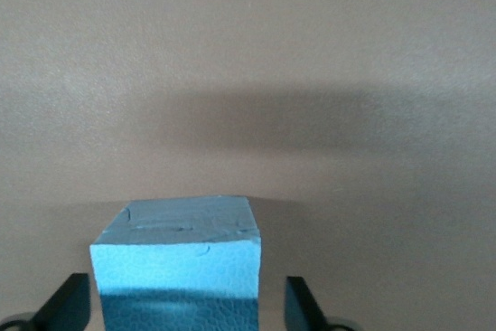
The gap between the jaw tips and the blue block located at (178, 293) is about 5.1cm.
